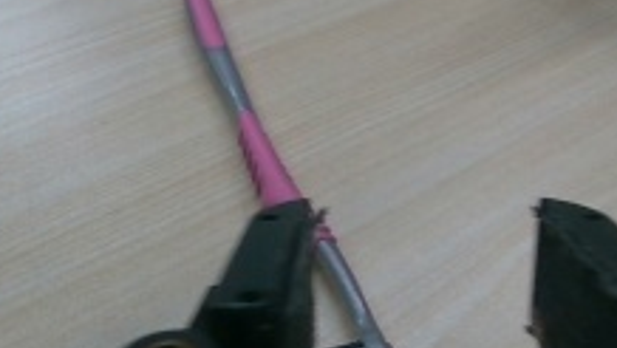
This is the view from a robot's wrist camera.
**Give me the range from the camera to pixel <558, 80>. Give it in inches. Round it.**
about 8in

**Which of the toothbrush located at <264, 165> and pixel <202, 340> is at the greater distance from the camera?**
the toothbrush located at <264, 165>

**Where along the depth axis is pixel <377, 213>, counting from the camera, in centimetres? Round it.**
about 17cm

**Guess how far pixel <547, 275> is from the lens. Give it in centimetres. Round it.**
about 9cm

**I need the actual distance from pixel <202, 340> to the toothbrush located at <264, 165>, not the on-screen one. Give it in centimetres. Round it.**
about 10cm

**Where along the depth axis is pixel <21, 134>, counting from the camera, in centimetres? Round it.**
about 19cm

